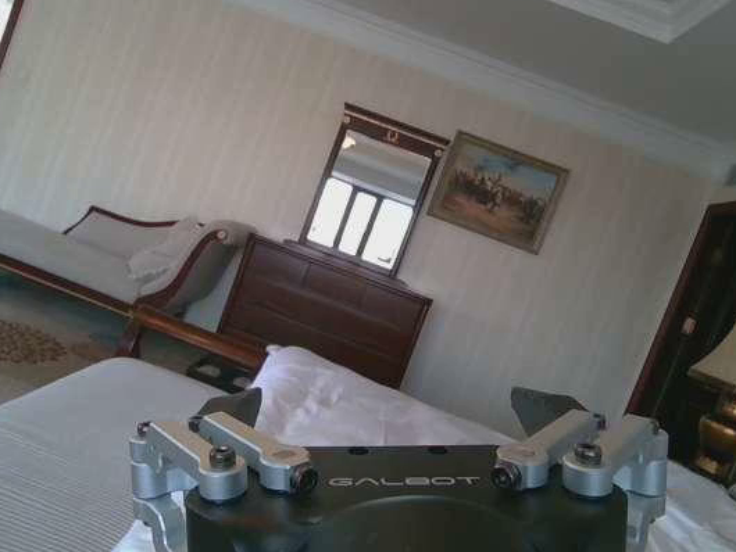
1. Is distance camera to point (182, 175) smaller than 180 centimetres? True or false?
False.
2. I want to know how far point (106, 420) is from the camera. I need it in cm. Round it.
Along the camera's viewing axis, point (106, 420) is 124 centimetres out.
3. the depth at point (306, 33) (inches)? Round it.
The range from the camera to point (306, 33) is 142 inches.
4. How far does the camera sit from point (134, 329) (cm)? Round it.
Relative to the camera, point (134, 329) sits at a depth of 176 centimetres.
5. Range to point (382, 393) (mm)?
The z-distance from the camera to point (382, 393) is 1641 millimetres.
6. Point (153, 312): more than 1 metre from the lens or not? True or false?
True.
